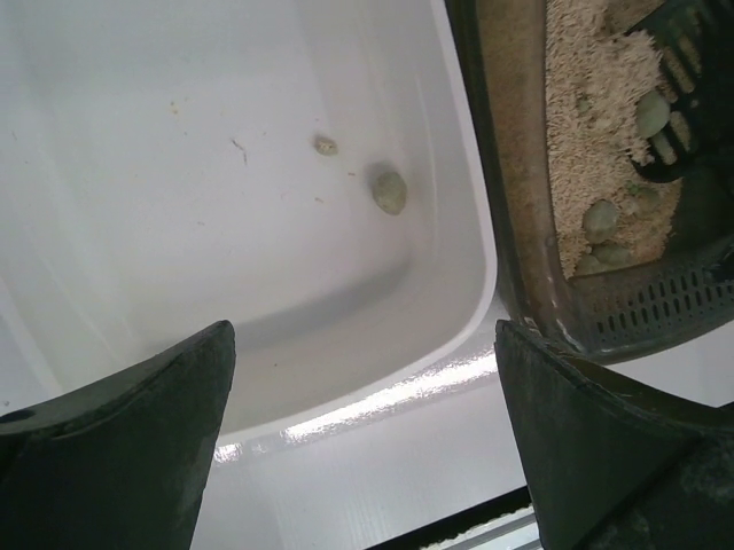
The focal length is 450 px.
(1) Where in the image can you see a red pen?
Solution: I don't see any red pen in this image.
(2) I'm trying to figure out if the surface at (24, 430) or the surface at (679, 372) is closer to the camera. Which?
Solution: the surface at (24, 430)
